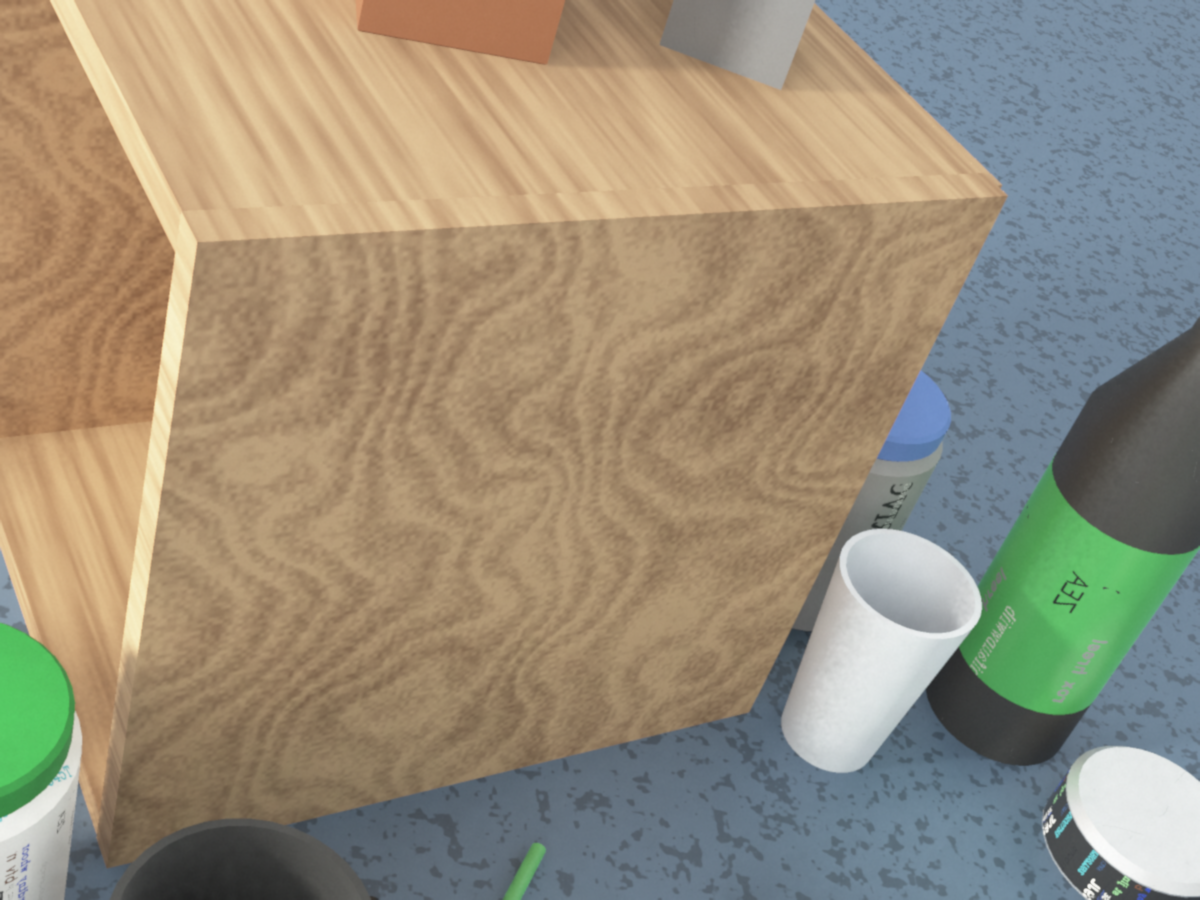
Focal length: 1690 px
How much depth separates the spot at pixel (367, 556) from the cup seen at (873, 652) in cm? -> 13.9
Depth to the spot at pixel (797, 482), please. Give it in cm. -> 69.5
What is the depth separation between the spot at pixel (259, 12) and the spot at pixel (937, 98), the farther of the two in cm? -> 82.0
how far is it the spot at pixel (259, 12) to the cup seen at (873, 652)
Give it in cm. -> 37.2
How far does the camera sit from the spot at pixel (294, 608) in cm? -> 60.1
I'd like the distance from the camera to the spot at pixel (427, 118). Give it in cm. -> 55.6
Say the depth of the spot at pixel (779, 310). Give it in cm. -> 61.2
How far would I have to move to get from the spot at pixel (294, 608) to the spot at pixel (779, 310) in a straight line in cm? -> 20.5
